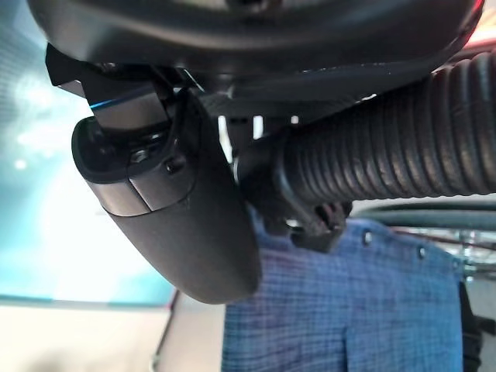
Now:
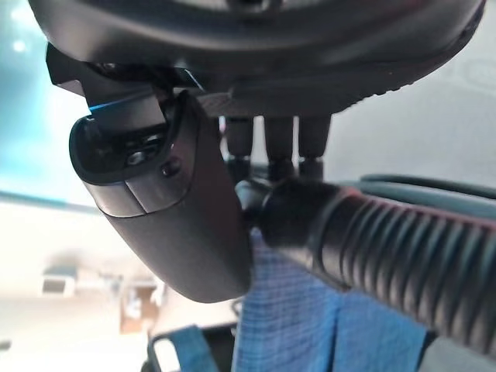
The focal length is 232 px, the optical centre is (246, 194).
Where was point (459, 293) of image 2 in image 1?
on the gripper
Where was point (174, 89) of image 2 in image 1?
on the gripper
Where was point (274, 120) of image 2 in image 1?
on the gripper
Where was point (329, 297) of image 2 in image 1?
hidden
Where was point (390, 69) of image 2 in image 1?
on the gripper
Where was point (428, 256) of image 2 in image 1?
on the gripper
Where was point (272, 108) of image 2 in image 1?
on the gripper
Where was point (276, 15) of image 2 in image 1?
on the gripper
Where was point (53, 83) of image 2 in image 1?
on the gripper
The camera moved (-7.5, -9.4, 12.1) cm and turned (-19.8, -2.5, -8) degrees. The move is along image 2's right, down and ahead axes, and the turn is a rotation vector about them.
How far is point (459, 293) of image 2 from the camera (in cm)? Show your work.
Match in image 1: it moves with the camera, so can't triangulate
Estimated depth ≈ 4.6 cm
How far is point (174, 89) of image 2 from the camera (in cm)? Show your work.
Match in image 1: it moves with the camera, so can't triangulate
Estimated depth ≈ 5.8 cm
